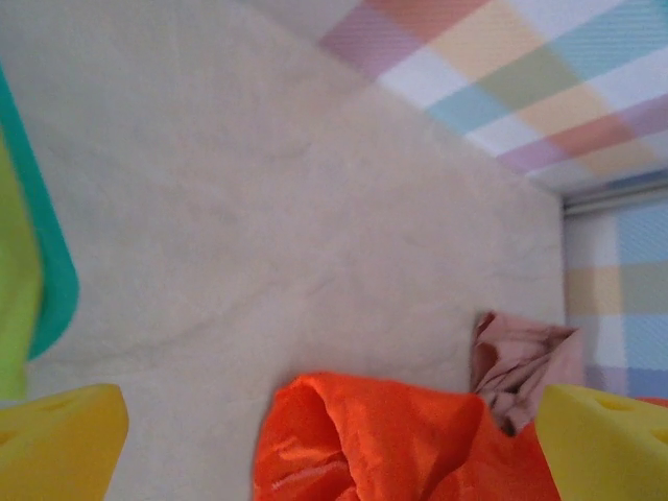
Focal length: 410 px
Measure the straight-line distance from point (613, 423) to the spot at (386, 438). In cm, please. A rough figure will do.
33
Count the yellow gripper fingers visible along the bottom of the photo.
There are two yellow gripper fingers.
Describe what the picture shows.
Two yellow gripper fingers frame a pale surface with a bright orange-red cloth and a crumpled dusty-pink cloth on it, with green items at the left edge and a multicoloured checked pattern at the upper right.
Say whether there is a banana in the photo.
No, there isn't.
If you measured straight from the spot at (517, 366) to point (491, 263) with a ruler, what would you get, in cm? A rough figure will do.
15
